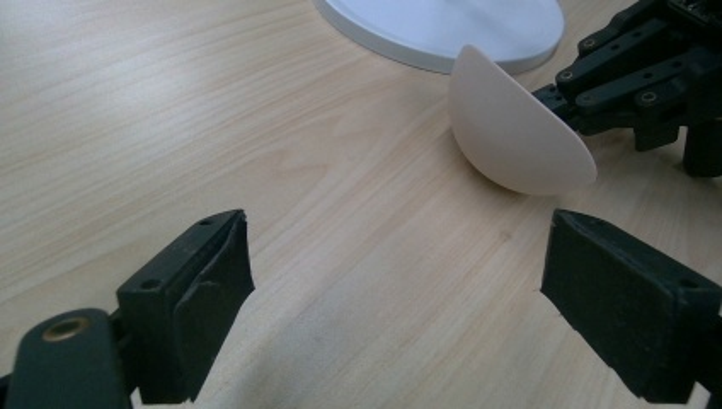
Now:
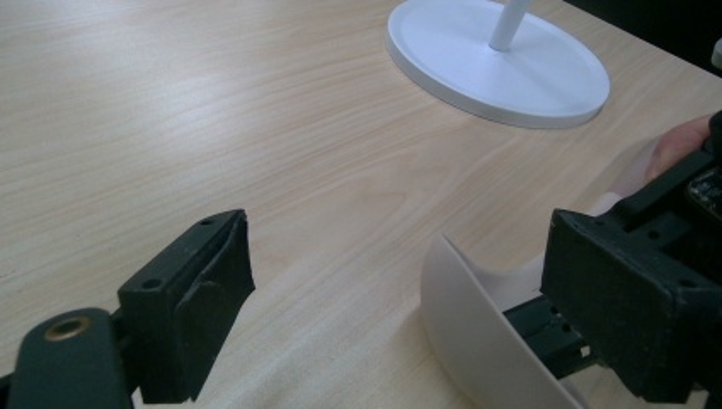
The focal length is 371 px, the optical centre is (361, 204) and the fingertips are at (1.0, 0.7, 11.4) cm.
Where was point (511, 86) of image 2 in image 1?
[451, 28]
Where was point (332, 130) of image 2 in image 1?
[241, 96]
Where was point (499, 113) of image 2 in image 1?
[441, 62]
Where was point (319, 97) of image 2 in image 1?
[227, 59]
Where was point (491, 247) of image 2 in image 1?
[428, 219]
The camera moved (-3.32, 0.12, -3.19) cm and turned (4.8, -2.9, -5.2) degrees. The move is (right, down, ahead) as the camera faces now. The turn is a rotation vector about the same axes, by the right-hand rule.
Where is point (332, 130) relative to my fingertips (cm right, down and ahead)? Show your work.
Match in image 1: (241, 96)
Lens distortion: small
With the camera's turn undone = (241, 96) rotated by (-4.8, 2.9, 5.2) degrees = (272, 121)
Shift in x = 272 - 332 = -60 px
Pixels from centre = 272 - 361 = -89 px
Depth = (focal length × move right - pixels from centre × move ahead) / shift = (371 × (-3.32) - (-89) × (-3.19)) / (-60) = (-1231.72 - 283.91) / (-60) = -1515.63 / (-60) = 25.3 cm
Right of the camera = (x - centre x) × depth / focal length = (332 - 361) × 25.3 / 371 = -2.0 cm
Down from the camera = (y - centre y) × depth / focal length = (130 - 204) × 25.3 / 371 = -5.0 cm
Offset = (right, down, depth) - fingertips = (-2.0, -5.0, 25.3) - (1.0, 0.7, 11.4) = (-3.0, -5.7, 13.9) cm
Is that point where the fingertips would close? no
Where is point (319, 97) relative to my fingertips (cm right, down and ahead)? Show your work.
Match in image 1: (227, 59)
Lens distortion: small
With the camera's turn undone = (227, 59) rotated by (-4.8, 2.9, 5.2) degrees = (263, 86)
Shift in x = 263 - 319 = -56 px
Pixels from centre = 263 - 361 = -98 px
Depth = (focal length × move right - pixels from centre × move ahead) / shift = (371 × (-3.32) - (-98) × (-3.19)) / (-56) = (-1231.72 - 312.62) / (-56) = -1544.34 / (-56) = 27.6 cm
Right of the camera = (x - centre x) × depth / focal length = (319 - 361) × 27.6 / 371 = -3.1 cm
Down from the camera = (y - centre y) × depth / focal length = (97 - 204) × 27.6 / 371 = -8.0 cm
Offset = (right, down, depth) - fingertips = (-3.1, -8.0, 27.6) - (1.0, 0.7, 11.4) = (-4.1, -8.7, 16.2) cm
Is that point where the fingertips would close? no
